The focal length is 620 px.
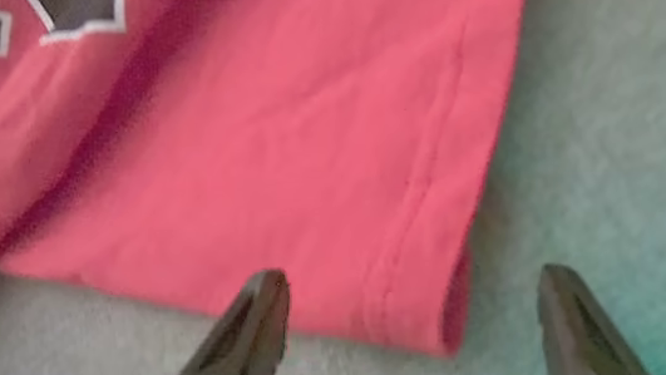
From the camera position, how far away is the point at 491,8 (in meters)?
0.134

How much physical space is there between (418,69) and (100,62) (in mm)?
102

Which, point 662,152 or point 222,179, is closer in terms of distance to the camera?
point 662,152

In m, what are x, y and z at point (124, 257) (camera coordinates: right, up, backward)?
(-0.057, -0.020, -0.177)

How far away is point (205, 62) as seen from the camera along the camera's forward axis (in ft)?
0.624

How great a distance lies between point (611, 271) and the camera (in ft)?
0.364

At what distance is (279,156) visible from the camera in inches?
6.19

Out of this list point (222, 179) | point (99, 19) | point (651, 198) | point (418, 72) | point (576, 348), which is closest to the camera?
point (576, 348)

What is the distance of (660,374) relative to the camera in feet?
0.329

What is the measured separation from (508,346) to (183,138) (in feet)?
0.362

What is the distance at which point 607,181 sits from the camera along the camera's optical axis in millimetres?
118

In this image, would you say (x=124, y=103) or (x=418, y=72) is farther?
(x=124, y=103)

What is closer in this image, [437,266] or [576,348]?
[576,348]

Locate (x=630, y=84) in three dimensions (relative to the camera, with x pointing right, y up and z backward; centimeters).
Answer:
(6.1, 2.1, -12.3)

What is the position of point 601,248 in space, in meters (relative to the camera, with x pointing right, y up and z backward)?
(0.051, -0.012, -0.114)

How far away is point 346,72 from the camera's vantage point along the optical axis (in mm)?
154

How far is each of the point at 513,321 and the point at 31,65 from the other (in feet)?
0.559

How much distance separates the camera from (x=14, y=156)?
0.654ft

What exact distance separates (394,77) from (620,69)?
4.9 cm

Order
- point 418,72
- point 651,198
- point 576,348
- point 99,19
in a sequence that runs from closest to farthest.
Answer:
point 576,348 → point 651,198 → point 418,72 → point 99,19

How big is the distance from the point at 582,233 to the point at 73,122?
0.503 feet

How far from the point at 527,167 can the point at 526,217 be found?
0.45 inches

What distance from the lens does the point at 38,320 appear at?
202mm
